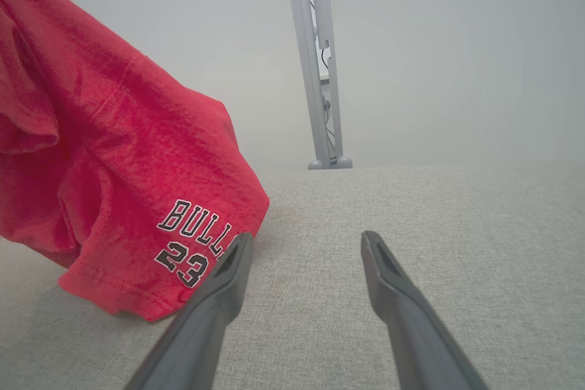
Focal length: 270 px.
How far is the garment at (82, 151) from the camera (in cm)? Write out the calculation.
Actual span ≈ 14.7 cm
Edge pixels: (22, 242), (146, 57)
Span in pixels = √((146 − 22)² + (242 − 57)²) = 223 px
Distance from the camera = focal length × actual span / span in pixels = 270 × 14.7 / 223 = 17.8 cm
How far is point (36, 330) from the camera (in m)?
0.216
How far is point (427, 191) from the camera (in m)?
0.307
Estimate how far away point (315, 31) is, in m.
0.562
